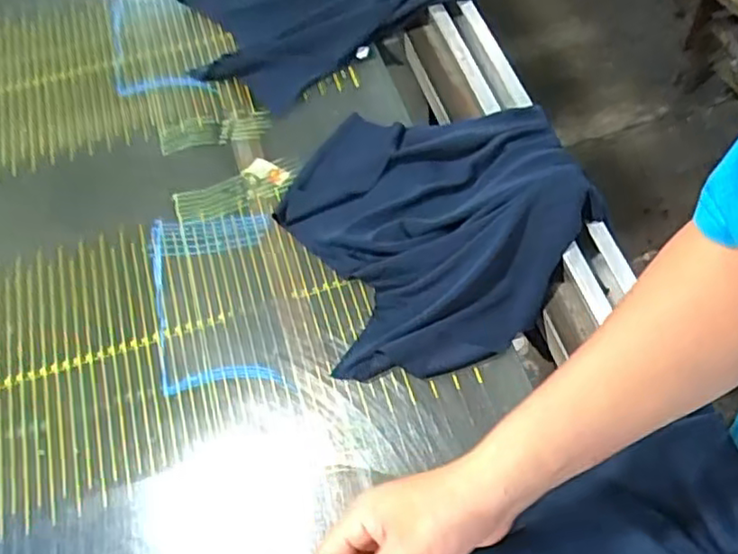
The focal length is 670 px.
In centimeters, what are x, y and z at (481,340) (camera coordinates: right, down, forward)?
(10.1, 5.7, 58.0)

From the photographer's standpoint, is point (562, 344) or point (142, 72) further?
point (142, 72)

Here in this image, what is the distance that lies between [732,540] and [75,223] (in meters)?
0.72

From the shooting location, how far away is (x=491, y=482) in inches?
15.64

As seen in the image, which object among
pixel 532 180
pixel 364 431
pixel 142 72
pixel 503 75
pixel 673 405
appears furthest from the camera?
pixel 142 72

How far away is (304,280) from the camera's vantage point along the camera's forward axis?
646mm

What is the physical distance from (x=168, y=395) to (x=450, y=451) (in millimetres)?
249

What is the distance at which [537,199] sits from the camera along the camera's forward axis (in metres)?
0.61

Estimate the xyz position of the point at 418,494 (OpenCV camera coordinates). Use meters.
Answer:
(0.032, 0.138, 0.412)

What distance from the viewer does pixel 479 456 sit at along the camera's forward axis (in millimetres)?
411

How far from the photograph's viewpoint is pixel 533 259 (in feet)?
1.96

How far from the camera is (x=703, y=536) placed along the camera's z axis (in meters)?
0.44

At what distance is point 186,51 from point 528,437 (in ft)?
2.14

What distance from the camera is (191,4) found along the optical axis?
90.7cm

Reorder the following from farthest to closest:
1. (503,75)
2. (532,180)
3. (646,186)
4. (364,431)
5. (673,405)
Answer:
(646,186) > (503,75) > (532,180) > (364,431) > (673,405)

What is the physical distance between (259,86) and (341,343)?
1.198ft

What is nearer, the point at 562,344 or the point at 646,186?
the point at 562,344

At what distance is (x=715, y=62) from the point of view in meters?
1.52

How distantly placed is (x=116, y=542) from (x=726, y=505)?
46.6cm

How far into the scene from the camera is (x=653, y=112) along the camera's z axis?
1.69 meters

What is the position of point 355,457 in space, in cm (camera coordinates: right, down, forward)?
(-0.9, 15.0, 54.9)

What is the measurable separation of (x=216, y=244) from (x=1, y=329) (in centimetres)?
20.4

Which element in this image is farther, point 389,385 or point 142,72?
point 142,72
